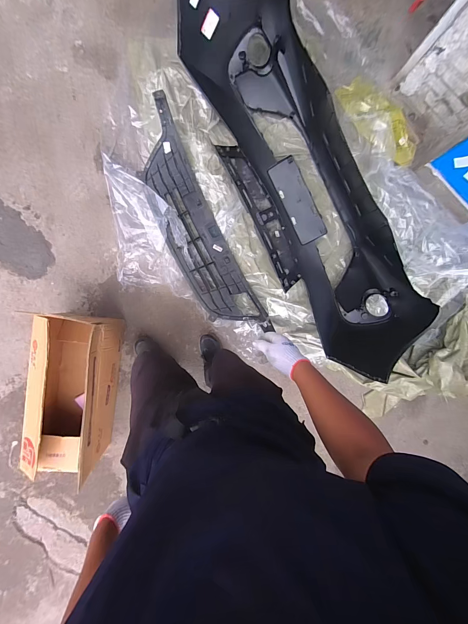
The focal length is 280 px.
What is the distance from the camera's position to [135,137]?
1.344 m

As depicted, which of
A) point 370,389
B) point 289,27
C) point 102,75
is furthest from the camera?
point 370,389

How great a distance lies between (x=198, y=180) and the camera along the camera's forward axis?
141.3 centimetres

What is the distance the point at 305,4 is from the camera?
136.5 cm

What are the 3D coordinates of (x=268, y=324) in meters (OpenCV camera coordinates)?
(0.178, 0.066, 1.400)

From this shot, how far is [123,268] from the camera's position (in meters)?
1.422

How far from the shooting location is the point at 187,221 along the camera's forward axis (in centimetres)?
141.8

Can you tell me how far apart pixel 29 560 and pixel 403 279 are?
2.390m

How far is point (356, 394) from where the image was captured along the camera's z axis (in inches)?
62.55

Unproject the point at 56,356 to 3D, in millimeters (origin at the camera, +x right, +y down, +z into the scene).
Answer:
(-881, 222, 1393)

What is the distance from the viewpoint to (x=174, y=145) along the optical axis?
133.7 centimetres

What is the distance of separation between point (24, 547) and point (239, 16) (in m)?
2.692

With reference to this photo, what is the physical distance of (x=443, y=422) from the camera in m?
1.627

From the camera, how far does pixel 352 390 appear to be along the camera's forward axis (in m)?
1.587

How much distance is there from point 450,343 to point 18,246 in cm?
226.3

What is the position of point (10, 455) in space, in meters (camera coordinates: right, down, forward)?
(-1.115, 0.719, 1.395)

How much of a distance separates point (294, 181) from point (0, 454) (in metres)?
2.017

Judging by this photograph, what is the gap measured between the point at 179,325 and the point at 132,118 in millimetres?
1008

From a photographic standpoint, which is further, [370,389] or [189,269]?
[370,389]

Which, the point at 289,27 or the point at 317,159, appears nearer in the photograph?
the point at 289,27

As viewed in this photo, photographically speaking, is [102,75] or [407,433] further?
[407,433]

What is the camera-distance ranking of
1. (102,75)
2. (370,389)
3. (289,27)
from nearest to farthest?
(289,27), (102,75), (370,389)

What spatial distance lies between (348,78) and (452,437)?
2109mm
